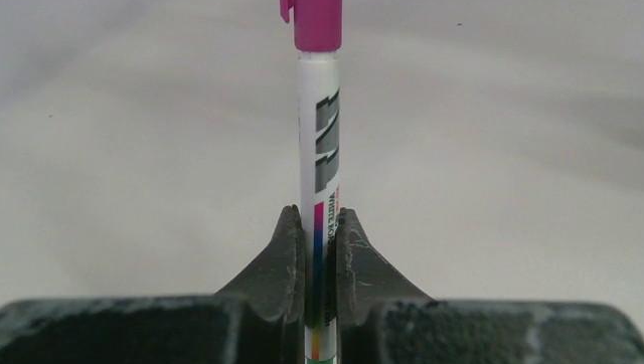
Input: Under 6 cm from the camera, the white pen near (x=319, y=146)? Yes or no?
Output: No.
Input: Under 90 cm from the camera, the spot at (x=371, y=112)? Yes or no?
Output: Yes.
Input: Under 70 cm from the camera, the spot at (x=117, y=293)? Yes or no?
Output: Yes.
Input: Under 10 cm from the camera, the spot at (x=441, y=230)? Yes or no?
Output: No.
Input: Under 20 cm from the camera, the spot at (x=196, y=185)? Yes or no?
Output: No.
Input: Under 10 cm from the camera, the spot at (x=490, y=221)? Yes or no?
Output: No.
